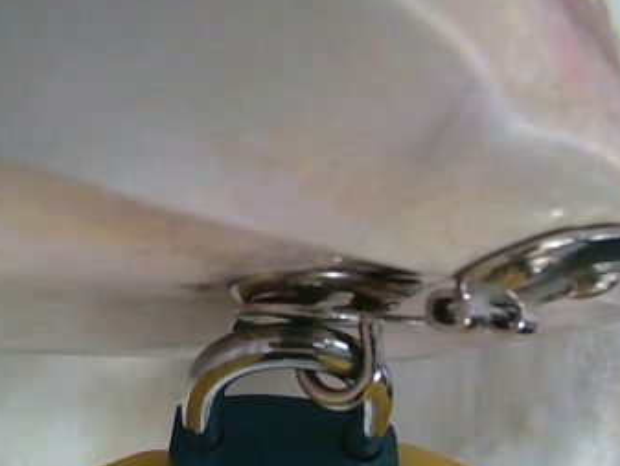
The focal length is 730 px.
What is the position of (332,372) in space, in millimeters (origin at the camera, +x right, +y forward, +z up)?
(2, 72, -14)

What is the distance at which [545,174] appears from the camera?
56 mm

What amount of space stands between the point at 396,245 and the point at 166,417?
0.359 feet

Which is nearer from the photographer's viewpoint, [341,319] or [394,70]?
[394,70]

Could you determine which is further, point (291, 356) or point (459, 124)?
point (291, 356)

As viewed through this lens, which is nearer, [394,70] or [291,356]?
[394,70]

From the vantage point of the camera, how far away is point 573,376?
14.92 inches

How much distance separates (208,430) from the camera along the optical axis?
77mm

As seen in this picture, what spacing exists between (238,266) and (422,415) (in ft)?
0.645

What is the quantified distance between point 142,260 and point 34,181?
0.017m

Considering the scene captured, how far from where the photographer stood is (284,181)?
5.3 centimetres

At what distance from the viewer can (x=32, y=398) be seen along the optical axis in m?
0.133

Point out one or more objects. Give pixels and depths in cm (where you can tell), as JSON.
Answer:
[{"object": "silver latch rings", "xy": [330, 299]}, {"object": "pink illustrated rectangular tin box", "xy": [157, 50], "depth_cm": 4.1}]

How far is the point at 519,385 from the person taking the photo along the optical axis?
321 millimetres

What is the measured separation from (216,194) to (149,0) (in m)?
0.018

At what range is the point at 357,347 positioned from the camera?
0.071 metres

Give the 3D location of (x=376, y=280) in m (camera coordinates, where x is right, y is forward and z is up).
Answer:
(0.006, 0.070, -0.005)

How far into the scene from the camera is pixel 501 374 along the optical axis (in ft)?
1.007
